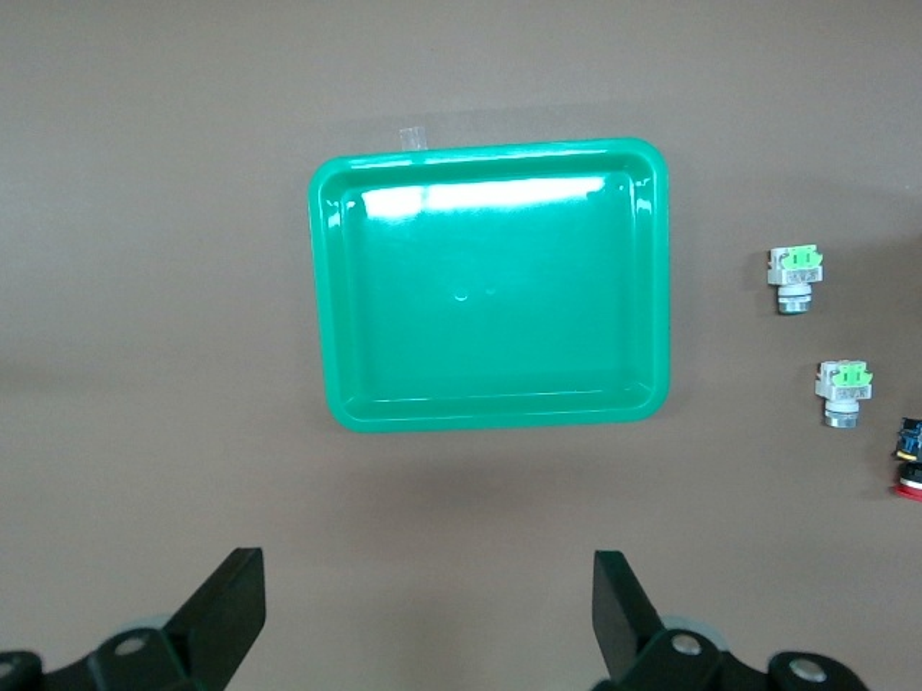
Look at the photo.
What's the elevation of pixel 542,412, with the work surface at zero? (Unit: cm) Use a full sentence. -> Pixel 542,412 is 2.7 centimetres above the work surface.
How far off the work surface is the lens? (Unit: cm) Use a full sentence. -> The lens's height over the work surface is 55.9 centimetres.
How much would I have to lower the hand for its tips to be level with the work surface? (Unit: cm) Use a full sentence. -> The tool tip's height over the work surface is 40.7 centimetres.
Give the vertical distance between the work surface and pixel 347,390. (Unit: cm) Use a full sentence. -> Relative to the work surface, the height of pixel 347,390 is 2.7 centimetres.
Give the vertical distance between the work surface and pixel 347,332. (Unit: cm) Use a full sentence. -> Pixel 347,332 is 1.8 centimetres above the work surface.
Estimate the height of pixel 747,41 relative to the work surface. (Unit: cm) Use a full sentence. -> Pixel 747,41 is 0.0 centimetres above the work surface.
